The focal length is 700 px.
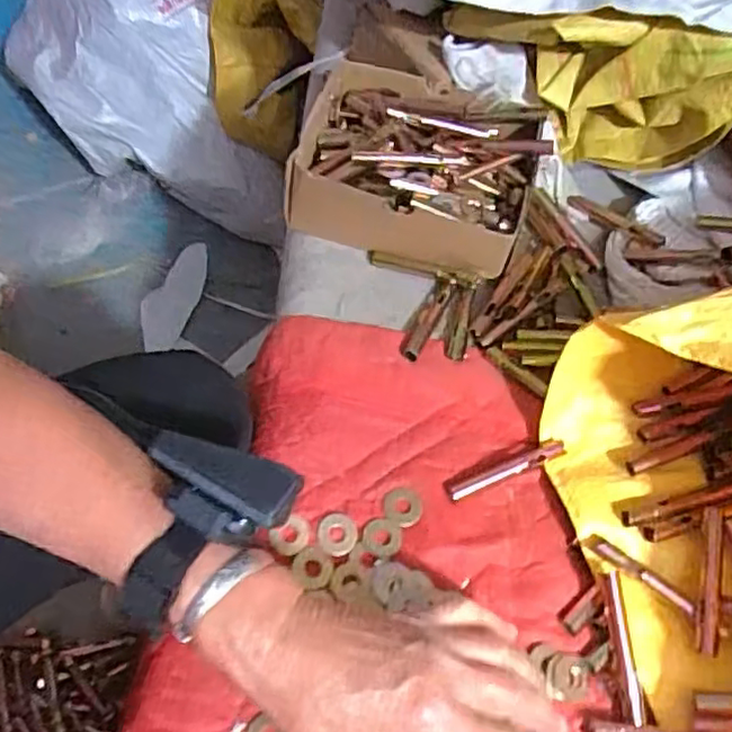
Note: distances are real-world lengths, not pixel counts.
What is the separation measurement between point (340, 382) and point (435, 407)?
2.70 inches

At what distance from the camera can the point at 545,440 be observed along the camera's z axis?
1.552 ft

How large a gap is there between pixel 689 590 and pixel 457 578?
13.4cm

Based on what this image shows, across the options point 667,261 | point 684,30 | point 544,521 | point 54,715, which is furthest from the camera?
point 54,715

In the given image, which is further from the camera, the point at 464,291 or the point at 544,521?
the point at 464,291

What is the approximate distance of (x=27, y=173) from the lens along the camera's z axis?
44.61 inches

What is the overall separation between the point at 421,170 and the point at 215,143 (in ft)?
1.85

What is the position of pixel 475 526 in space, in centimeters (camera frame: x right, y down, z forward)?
(6.9, 10.1, 44.3)

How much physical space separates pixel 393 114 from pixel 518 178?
11.1 cm

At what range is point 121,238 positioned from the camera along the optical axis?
3.531 ft

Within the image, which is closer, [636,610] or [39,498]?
[39,498]

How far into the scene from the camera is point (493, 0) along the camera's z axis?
1.636ft

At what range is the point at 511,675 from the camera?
343 mm

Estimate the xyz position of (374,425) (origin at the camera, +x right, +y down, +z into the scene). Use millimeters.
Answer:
(6, 40, 476)

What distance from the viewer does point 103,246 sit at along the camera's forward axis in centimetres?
107.0

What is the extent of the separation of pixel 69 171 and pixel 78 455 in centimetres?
93.4

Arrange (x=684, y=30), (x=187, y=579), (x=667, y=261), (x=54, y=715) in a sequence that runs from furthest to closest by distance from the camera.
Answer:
(x=54, y=715), (x=667, y=261), (x=684, y=30), (x=187, y=579)

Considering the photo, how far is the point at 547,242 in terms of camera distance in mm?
591

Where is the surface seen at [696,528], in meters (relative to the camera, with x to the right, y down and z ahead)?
(0.199, 0.098, 0.422)

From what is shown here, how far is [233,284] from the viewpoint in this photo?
3.527ft

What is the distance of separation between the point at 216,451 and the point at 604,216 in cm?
43.2

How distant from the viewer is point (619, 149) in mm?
639

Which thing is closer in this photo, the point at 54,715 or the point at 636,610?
the point at 636,610
